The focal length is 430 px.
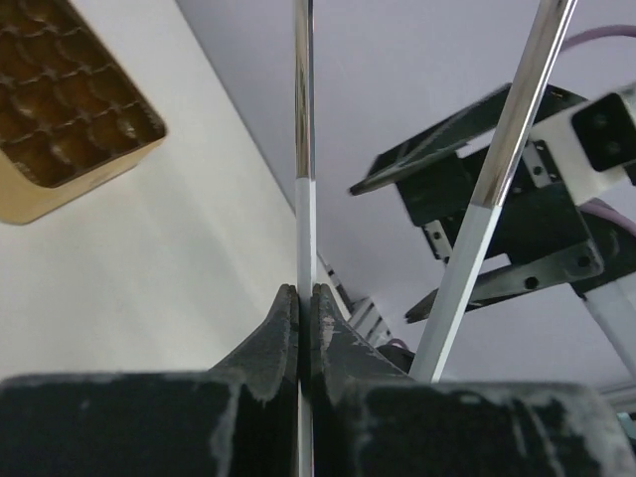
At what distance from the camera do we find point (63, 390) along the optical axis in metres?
0.033

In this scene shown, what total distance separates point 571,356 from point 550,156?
1.799ft

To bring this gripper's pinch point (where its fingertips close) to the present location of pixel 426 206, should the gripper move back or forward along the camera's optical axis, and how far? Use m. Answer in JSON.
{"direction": "forward", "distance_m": 0.164}

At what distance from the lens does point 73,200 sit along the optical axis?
39.1 centimetres

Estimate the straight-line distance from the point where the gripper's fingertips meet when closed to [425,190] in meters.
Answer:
0.188

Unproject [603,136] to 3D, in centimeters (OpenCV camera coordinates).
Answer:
(17.1, -6.1, 25.7)

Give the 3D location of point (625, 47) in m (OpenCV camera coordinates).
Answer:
(0.401, -0.250, 0.560)

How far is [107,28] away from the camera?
0.534 m

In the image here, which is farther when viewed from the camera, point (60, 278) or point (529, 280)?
point (60, 278)

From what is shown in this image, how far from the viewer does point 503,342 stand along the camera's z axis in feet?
2.372

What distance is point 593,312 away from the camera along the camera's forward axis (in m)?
0.341

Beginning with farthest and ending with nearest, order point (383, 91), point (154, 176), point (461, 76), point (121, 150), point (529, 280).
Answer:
point (383, 91), point (461, 76), point (154, 176), point (121, 150), point (529, 280)

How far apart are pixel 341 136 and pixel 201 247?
0.348 metres

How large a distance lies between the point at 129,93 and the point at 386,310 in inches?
21.71

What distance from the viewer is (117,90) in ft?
1.410

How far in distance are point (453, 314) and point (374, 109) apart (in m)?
0.620

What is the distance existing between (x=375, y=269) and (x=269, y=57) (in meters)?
0.419

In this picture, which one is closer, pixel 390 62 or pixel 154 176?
pixel 154 176

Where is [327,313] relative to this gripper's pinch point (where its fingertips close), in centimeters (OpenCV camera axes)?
(0.6, 0.1, -3.6)

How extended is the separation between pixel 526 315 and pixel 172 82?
2.131 ft

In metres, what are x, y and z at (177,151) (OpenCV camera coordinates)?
(-0.178, -0.110, 0.540)

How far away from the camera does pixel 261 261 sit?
0.582 meters

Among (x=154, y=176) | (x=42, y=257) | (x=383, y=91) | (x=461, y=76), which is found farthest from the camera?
(x=383, y=91)

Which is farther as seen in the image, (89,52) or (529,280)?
(89,52)

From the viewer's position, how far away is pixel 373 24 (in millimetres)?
672

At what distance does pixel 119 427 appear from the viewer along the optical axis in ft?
0.101

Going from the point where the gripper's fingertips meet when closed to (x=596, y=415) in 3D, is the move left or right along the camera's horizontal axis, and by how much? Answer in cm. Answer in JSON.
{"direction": "right", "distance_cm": 2.5}
